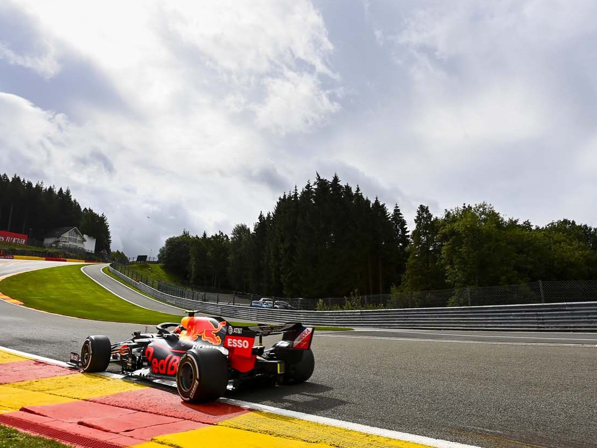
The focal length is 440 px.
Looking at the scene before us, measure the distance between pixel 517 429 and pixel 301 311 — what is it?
89.4 feet

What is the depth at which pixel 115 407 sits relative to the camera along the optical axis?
5363 millimetres

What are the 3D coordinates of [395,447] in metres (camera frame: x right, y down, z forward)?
(0.81, 1.84, 3.48)

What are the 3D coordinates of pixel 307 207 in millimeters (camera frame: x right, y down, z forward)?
(1466, -2079, 58257)

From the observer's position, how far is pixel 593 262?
69867 millimetres

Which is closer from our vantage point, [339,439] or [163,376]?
[339,439]

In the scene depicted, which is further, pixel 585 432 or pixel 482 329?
pixel 482 329

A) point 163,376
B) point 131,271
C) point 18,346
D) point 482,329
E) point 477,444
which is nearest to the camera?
point 477,444

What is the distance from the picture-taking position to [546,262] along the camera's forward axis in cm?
5567

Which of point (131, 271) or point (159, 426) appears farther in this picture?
point (131, 271)

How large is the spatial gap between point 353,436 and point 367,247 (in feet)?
167

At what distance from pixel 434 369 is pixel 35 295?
3333 centimetres

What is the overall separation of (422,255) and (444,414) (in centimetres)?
4891

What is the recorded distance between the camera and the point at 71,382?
694 centimetres

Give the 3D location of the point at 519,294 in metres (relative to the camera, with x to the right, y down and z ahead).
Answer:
(9.29, 2.98, 17.32)

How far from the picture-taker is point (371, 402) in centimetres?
512

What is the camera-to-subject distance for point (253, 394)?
6185mm

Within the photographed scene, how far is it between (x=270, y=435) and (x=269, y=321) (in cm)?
2613

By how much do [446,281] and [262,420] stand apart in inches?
1800

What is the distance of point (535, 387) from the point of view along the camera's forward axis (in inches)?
210

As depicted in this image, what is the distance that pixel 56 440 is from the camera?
3.89 meters

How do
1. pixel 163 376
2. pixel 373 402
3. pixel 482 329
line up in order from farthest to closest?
pixel 482 329 → pixel 163 376 → pixel 373 402

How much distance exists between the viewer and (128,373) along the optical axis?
7387 mm
